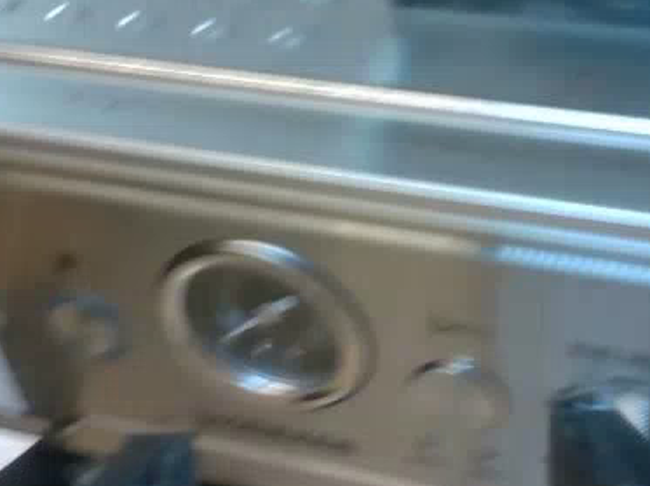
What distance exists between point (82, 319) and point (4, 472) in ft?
0.30

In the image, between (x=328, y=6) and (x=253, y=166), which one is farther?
(x=328, y=6)

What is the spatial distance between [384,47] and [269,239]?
48 mm

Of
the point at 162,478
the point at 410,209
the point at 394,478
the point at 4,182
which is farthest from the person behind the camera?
the point at 394,478

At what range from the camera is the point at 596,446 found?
0.11 meters

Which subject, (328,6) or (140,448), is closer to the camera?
(140,448)

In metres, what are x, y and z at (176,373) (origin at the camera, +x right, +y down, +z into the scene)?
(-0.033, 0.029, 0.240)

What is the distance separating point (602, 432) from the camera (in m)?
0.11

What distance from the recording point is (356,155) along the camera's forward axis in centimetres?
19.3

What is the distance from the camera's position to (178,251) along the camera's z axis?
0.21 meters

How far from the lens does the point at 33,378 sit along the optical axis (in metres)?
0.26

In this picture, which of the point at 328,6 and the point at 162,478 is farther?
the point at 328,6

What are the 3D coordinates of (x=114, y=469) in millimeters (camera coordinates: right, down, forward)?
(-22, 24, 114)

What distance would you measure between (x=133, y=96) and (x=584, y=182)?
0.09 m

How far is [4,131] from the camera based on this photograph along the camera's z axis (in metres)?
0.21

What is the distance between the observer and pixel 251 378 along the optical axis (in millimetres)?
234

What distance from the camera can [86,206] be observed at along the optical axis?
0.705 feet

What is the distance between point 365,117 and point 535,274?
1.71 inches

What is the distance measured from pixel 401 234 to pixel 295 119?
0.03m

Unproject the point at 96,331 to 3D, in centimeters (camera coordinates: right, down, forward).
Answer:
(-5.1, 2.0, 24.0)

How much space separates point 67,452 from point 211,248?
125mm

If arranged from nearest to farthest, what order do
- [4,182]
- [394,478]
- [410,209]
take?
[410,209], [4,182], [394,478]

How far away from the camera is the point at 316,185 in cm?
19.2
